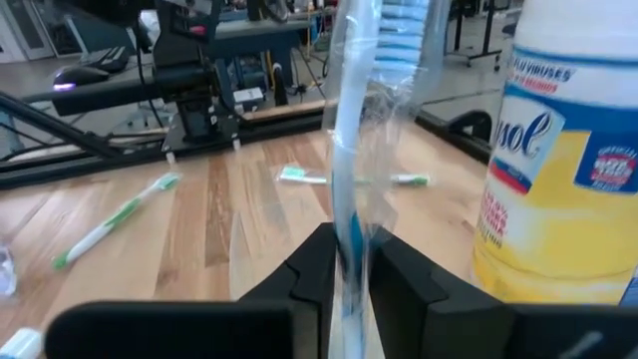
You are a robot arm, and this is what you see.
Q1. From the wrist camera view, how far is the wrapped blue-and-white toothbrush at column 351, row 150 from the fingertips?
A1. Roughly 3.7 centimetres

